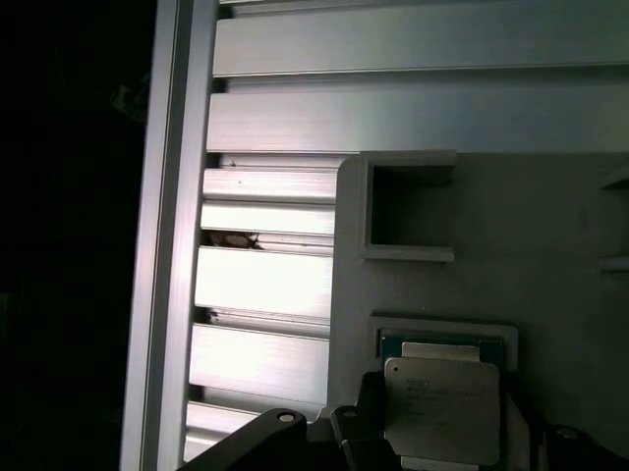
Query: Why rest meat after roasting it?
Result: Resting lets the juices settle so the meat stays moist when it is cut.
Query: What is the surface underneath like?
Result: It is a surface of ridged, silvery metal bars, with a flat grey plate on top.
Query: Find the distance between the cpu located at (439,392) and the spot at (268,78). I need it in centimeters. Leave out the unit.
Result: 15
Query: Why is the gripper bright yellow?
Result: It isn't; the gripper is black.
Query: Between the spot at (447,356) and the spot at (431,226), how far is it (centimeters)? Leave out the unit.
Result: 5
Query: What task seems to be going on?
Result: A gripper seems to be picking up or placing a computer processor in a grey holder.
